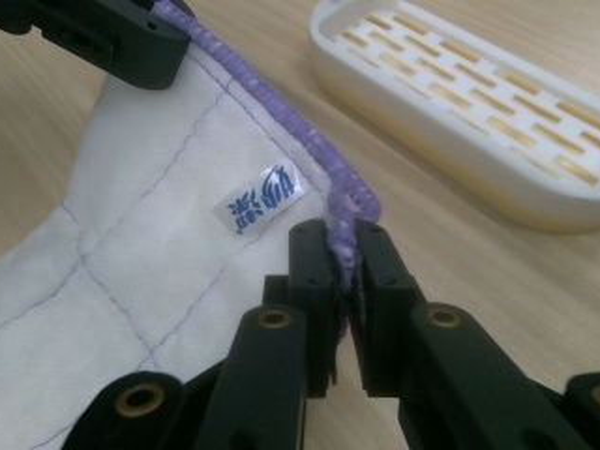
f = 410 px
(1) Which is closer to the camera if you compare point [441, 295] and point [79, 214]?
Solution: point [441, 295]
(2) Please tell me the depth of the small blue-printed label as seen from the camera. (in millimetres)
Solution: 112 mm
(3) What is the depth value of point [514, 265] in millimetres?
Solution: 158 mm
